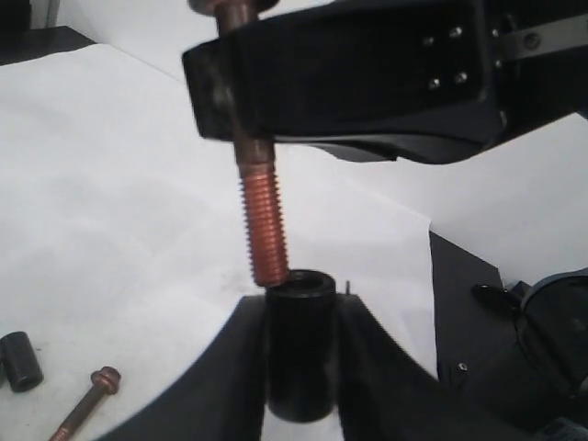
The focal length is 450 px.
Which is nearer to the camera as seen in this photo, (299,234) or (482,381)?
(482,381)

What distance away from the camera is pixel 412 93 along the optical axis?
105mm

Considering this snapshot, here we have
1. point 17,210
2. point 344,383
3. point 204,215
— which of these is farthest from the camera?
point 204,215

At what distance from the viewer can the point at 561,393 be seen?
1.087ft

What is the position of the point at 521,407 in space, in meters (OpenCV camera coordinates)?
(0.178, 0.163, 0.361)

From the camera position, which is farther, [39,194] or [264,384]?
[39,194]

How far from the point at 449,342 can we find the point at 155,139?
397 mm

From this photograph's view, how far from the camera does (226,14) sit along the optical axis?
0.10m

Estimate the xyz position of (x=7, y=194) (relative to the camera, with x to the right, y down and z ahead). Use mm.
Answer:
(-237, -5, 378)

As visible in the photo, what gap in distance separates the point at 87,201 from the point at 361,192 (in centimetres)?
37.5

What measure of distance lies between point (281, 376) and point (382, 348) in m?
0.03

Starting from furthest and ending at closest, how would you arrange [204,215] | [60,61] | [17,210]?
[60,61]
[204,215]
[17,210]

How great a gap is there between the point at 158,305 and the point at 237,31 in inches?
11.72

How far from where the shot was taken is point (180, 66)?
671mm

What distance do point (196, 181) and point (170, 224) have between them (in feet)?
0.28

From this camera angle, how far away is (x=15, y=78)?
1.672 ft

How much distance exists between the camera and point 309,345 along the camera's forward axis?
4.01 inches

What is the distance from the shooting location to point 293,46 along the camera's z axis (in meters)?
0.10

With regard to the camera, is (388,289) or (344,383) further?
(388,289)

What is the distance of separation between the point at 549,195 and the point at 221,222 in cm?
42.8

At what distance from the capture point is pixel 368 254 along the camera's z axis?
1.765 ft

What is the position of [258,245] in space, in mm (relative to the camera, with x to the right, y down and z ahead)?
(-8, 10, 106)

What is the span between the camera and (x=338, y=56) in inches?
3.94
